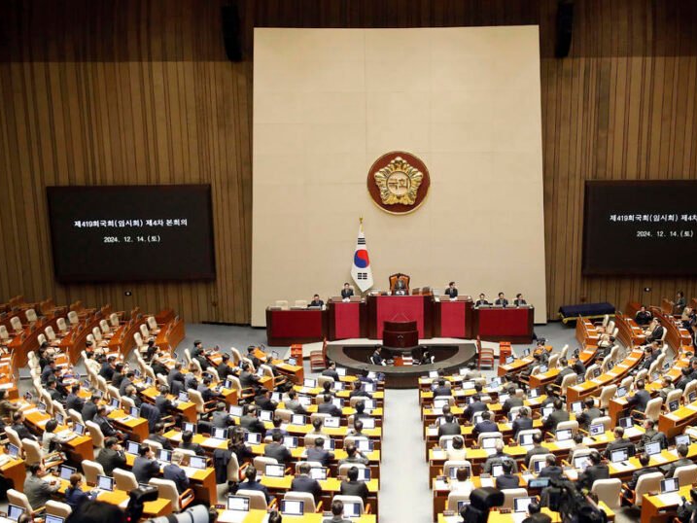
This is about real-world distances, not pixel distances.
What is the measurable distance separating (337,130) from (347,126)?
0.32 meters

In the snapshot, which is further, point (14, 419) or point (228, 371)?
point (228, 371)

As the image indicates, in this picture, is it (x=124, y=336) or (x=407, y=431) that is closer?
(x=407, y=431)

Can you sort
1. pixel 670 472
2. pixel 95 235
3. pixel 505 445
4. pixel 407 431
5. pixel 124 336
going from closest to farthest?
pixel 670 472
pixel 505 445
pixel 407 431
pixel 124 336
pixel 95 235

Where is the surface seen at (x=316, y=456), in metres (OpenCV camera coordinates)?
(-0.48, 2.94, 9.77)

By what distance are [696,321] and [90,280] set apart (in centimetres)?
1840

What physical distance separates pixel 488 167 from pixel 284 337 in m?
8.12

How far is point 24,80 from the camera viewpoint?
20.8 metres

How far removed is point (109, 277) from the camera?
21.4m

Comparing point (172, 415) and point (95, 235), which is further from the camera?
point (95, 235)

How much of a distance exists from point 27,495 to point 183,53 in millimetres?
14997

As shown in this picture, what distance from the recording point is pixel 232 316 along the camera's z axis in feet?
71.4

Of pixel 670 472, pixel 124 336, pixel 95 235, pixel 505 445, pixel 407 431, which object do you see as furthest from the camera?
pixel 95 235

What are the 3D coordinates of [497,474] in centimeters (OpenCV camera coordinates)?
(206, 295, 876)

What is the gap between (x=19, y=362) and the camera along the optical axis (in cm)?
1692

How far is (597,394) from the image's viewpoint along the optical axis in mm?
12772

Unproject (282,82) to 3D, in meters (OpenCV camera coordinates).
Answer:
(-2.00, -5.47, 19.83)

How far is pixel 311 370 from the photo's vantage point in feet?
54.3

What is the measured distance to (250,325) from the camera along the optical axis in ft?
70.8

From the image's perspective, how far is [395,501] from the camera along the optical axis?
9.83m

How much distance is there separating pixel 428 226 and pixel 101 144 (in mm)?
10672

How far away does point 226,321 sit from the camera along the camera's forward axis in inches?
858

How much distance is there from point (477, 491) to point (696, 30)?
59.8ft
